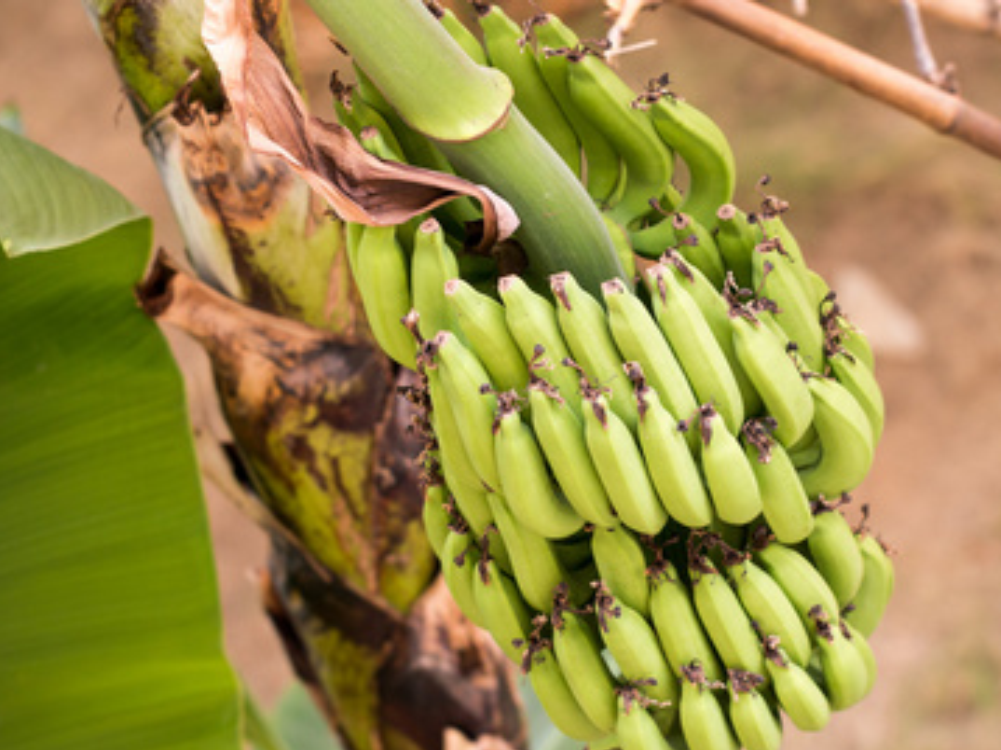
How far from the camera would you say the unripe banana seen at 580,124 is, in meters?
1.077 metres
